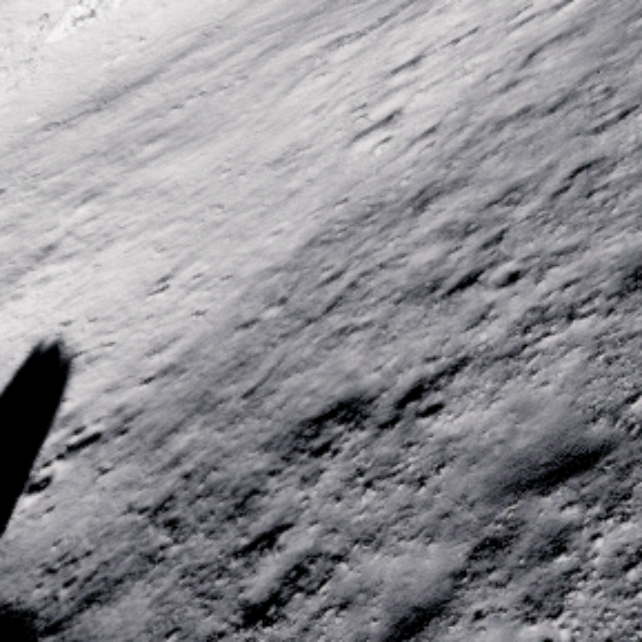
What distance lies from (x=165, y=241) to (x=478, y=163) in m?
12.7

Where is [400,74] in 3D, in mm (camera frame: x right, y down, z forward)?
(2352, -7256, 19943)

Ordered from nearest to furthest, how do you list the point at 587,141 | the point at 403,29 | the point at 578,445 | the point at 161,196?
the point at 578,445
the point at 587,141
the point at 403,29
the point at 161,196

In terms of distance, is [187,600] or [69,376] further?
[69,376]

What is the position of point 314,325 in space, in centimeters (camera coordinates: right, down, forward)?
(-8, 2, 1275)

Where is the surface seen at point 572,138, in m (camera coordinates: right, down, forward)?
(4.02, -2.92, 10.74)

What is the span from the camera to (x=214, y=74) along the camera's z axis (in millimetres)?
34667

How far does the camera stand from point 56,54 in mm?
55790

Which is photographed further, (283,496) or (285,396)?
(285,396)

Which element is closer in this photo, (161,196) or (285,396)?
(285,396)

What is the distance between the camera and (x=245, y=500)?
33.0 ft

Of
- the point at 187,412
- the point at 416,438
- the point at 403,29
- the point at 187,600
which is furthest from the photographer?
the point at 403,29

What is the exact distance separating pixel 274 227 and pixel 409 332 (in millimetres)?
8783

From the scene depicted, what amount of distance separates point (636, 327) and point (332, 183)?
1188 cm

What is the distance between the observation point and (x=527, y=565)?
5.89m

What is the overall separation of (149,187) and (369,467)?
69.0ft

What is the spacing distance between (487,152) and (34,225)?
23545mm

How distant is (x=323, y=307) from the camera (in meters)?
13.0

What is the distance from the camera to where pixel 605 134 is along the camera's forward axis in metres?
10.1

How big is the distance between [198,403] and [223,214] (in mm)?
8804

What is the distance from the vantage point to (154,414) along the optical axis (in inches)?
589

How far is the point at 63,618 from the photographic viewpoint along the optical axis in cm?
1130

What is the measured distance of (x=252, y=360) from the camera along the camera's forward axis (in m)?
13.6
